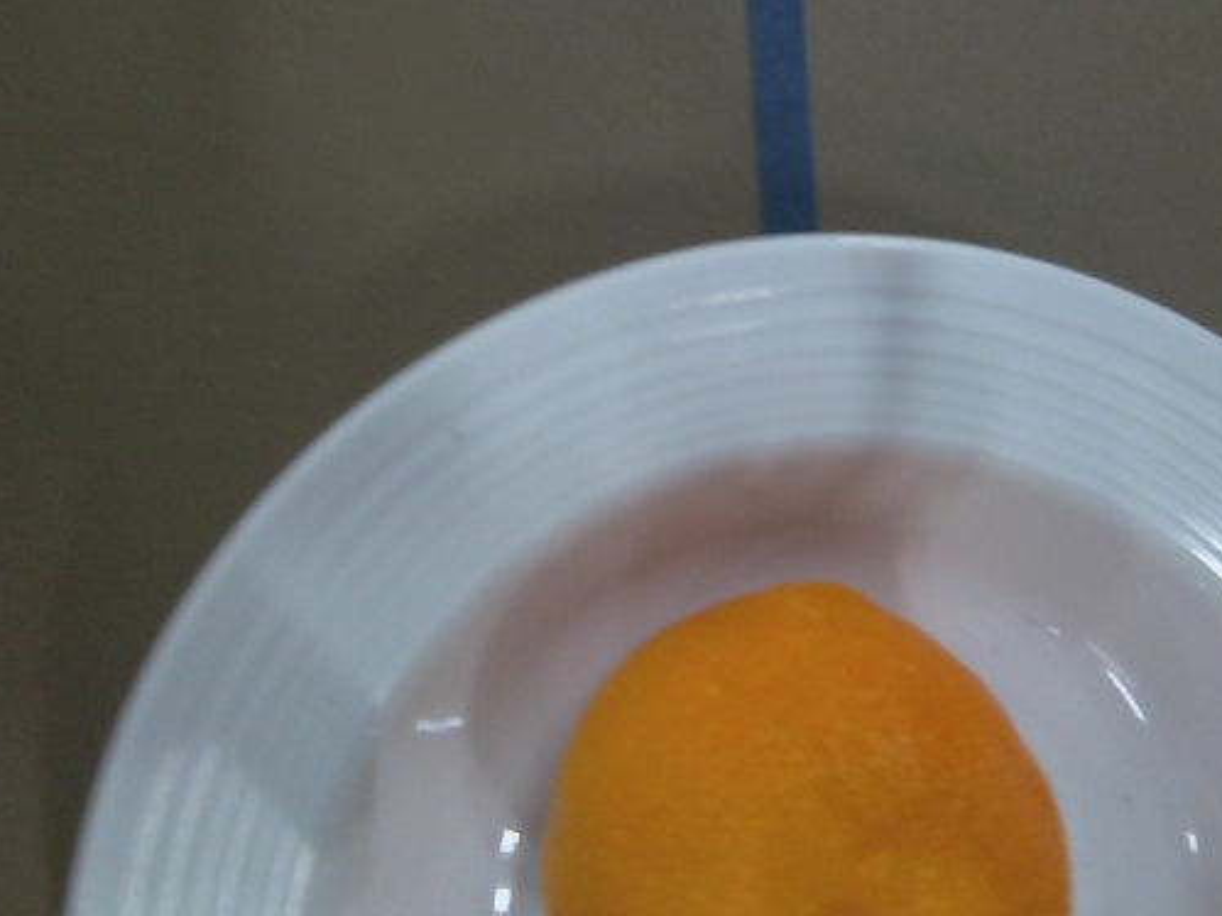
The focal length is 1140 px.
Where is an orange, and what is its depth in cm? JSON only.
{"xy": [789, 758], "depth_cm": 14.9}
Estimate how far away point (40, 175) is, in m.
0.185
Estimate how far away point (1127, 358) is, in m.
0.173
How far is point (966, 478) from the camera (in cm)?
17.7
